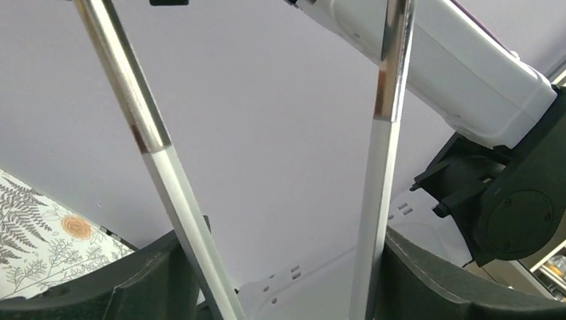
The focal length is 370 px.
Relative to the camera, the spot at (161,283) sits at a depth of 3.8 inches.
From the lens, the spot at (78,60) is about 20.1 inches away.
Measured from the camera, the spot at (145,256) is 3.9 inches away.
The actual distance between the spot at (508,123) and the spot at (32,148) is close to 22.9 inches.
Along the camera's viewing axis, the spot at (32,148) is 20.6 inches out.
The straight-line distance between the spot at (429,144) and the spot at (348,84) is 7.2 inches.
